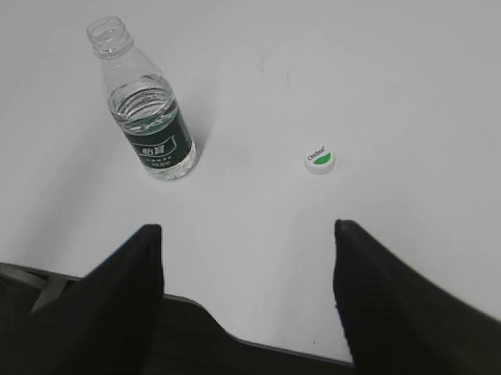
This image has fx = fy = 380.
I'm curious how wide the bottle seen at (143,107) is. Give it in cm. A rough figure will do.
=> 6
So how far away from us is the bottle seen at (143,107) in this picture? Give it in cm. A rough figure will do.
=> 33
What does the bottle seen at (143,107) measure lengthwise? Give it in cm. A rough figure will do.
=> 16
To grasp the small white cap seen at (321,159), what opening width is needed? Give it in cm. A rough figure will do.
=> 3
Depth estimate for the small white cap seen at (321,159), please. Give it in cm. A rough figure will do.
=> 39
